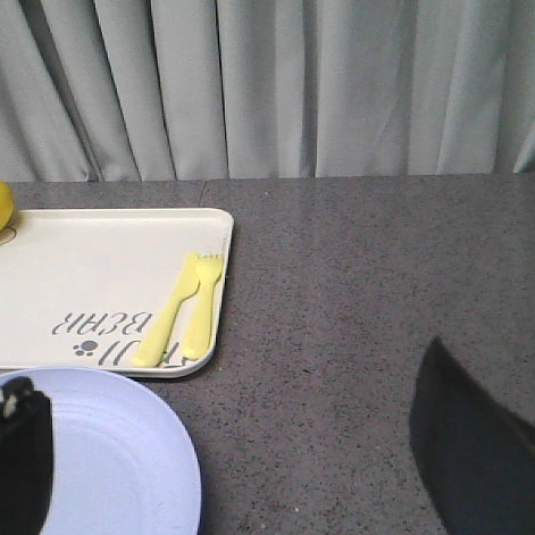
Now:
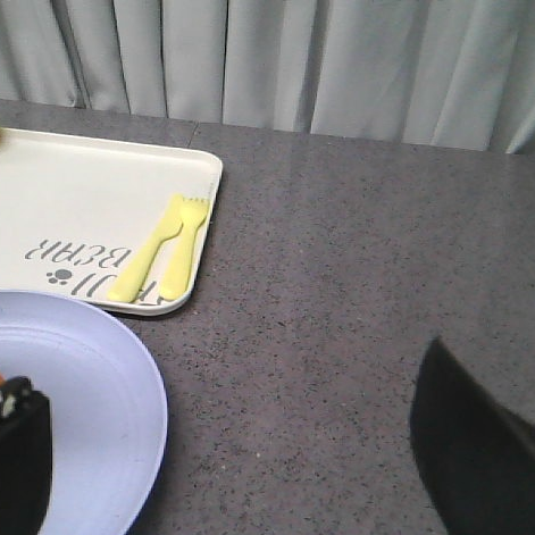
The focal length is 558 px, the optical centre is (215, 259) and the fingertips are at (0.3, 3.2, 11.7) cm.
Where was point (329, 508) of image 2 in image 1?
out of view
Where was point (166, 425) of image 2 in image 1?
[199, 487]
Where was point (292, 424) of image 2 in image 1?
[328, 473]
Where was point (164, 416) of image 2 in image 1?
[197, 478]
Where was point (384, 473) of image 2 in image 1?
[427, 515]
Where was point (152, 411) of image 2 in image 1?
[185, 474]
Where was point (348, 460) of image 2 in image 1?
[388, 506]
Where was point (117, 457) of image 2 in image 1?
[156, 525]
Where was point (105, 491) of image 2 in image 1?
out of view
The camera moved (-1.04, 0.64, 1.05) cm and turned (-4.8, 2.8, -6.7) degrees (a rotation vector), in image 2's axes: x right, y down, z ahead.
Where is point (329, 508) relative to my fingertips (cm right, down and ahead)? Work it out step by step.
Same point in image 1: out of view, so can't triangulate
Depth ≈ 30.9 cm
Right of the camera ≈ 6.3 cm
Down from the camera ≈ 13.6 cm
Offset = (right, down, depth) - fingertips = (6.3, 13.6, 30.9) - (0.3, 3.2, 11.7) = (6.0, 10.4, 19.2) cm
Between the fingers? no
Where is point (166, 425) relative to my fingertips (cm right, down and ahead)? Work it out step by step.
Same point in image 1: (199, 487)
Lens distortion: small
Without the rotation = (199, 487) rotated by (4.8, -2.8, 6.7) degrees = (149, 430)
Shift in x = 149 - 166 = -17 px
Pixels from centre = 149 - 215 = -66 px
Depth = (focal length * move right - pixels from centre * move ahead) / shift = (558 * (-1.04) - (-66) * 1.05) / (-17) = (-580.32 - (-69.3)) / (-17) = -511.02 / (-17) = 30.1 cm
Right of the camera = (x - centre x) * depth / focal length = (166 - 215) * 30.1 / 558 = -2.6 cm
Down from the camera = (y - centre y) * depth / focal length = (425 - 259) * 30.1 / 558 = 9.0 cm
Offset = (right, down, depth) - fingertips = (-2.6, 9.0, 30.1) - (0.3, 3.2, 11.7) = (-2.9, 5.8, 18.4) cm
Between the fingers? no
